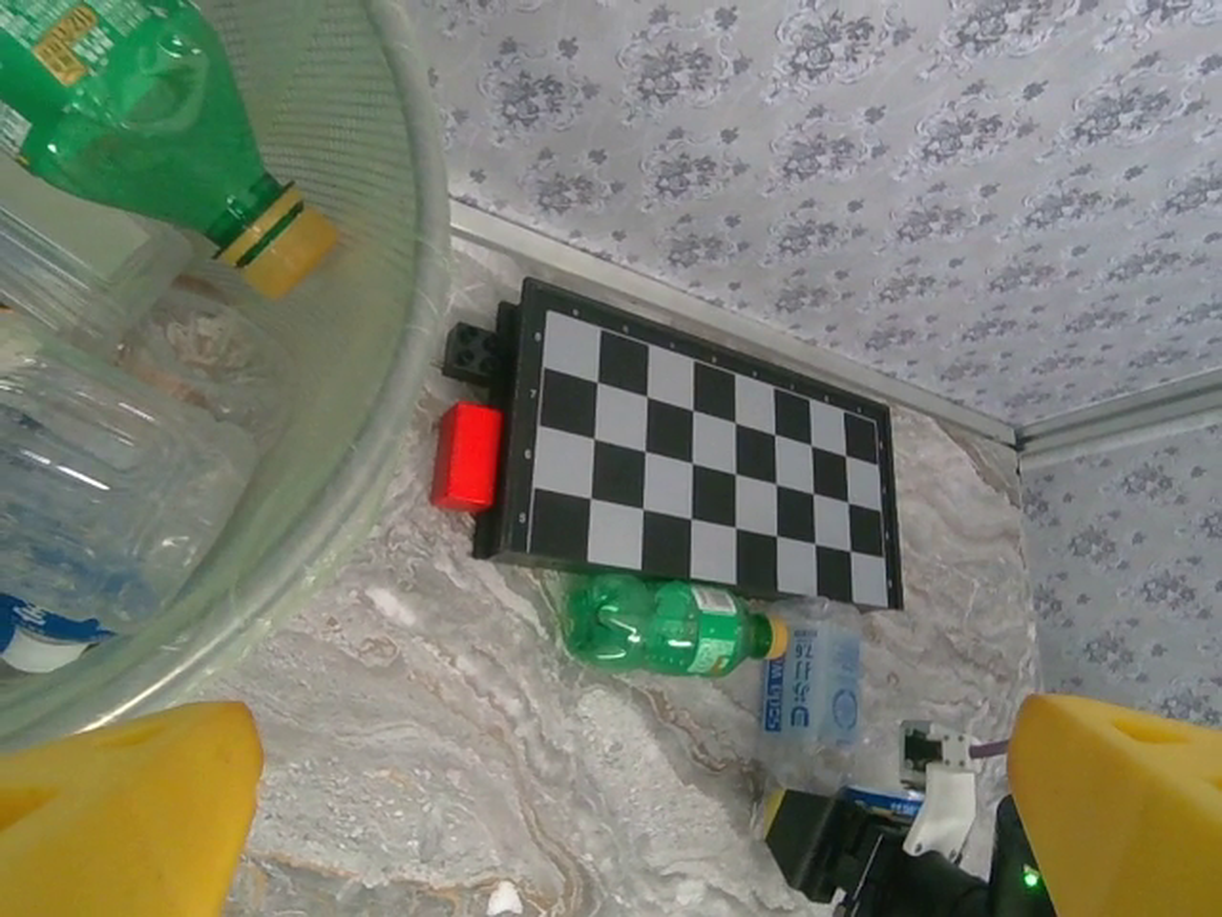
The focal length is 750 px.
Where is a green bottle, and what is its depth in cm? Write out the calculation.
Pixel: (673, 629)
Edges: (672, 674), (679, 582)
Size in pixels = sqrt((679 - 672)^2 + (674 - 582)^2) = 92 px
Physical size ≈ 5.7 cm
Depth = focal length * physical size / size in pixels = 750 * 5.7 / 92 = 46.5 cm
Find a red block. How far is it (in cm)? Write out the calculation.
Pixel: (468, 444)
Edges: (461, 511), (474, 403)
Size in pixels = sqrt((474 - 461)^2 + (511 - 403)^2) = 109 px
Physical size ≈ 6.6 cm
Depth = focal length * physical size / size in pixels = 750 * 6.6 / 109 = 45.4 cm
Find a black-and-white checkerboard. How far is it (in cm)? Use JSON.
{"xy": [673, 457], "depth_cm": 51.7}
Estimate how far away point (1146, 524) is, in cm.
78.3
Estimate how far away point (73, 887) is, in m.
0.065
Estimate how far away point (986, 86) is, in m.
0.424
